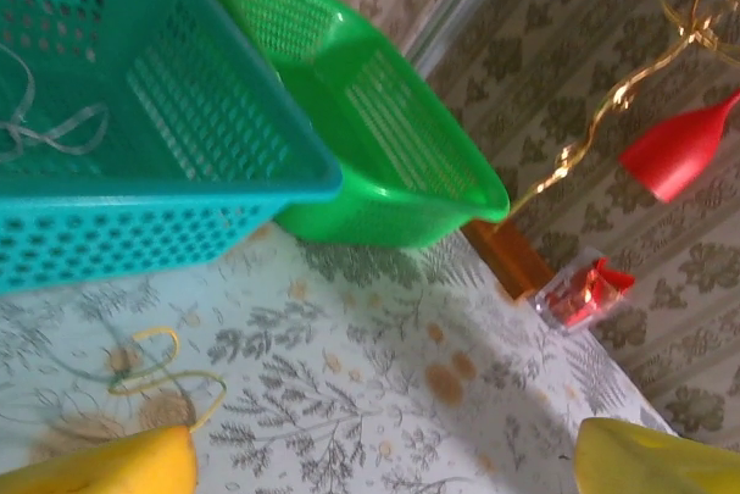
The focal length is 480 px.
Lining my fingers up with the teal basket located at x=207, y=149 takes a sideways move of 0.122 m left.
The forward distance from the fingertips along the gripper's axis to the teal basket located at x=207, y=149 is 0.270 m.
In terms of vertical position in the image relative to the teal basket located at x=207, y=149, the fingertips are further down.
